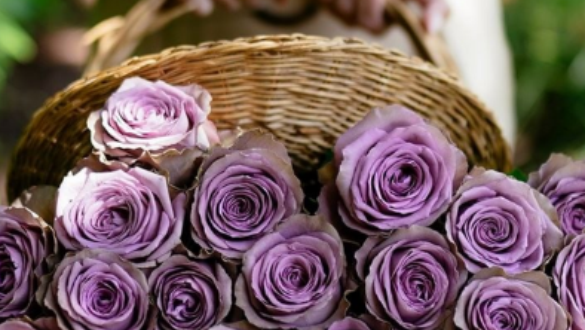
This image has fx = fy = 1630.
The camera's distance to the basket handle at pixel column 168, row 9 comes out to 1162 mm.
